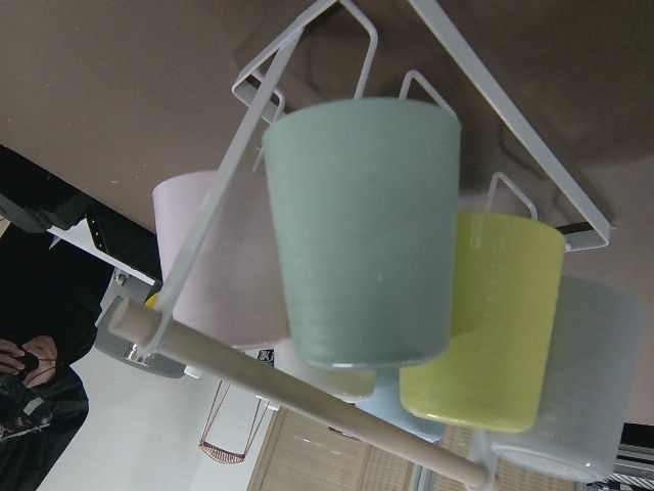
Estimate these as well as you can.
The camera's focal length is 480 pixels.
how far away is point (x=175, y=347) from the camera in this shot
6.9 inches.

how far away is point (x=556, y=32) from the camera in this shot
8.1 inches.

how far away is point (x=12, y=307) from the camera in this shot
55.1 inches.

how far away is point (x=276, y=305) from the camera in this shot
9.1 inches.

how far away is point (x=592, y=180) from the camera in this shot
10.9 inches.

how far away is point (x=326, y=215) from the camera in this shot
5.9 inches.

